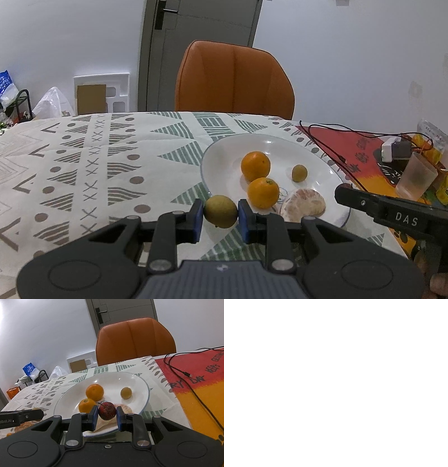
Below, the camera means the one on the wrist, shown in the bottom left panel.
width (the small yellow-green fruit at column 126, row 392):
0.026 m
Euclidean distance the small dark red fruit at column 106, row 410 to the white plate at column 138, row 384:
0.149 m
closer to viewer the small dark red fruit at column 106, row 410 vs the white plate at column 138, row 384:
the small dark red fruit
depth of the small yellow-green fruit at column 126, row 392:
0.258 m
